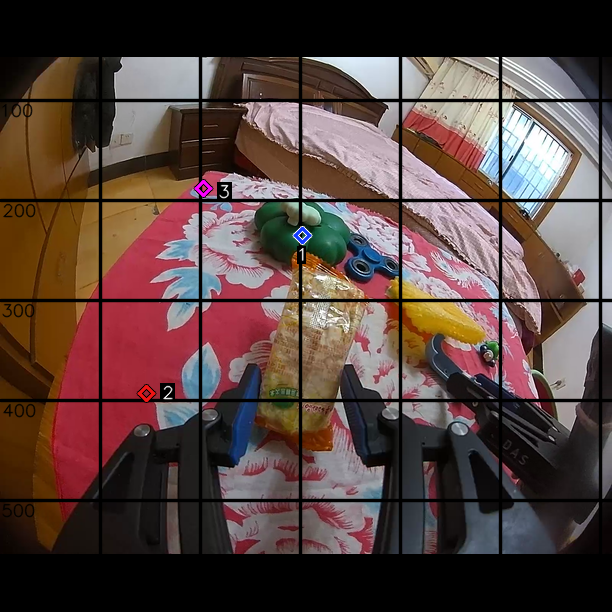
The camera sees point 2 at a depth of 10.5 centimetres.
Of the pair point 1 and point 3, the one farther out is point 3.
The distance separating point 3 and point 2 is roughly 24.3 centimetres.
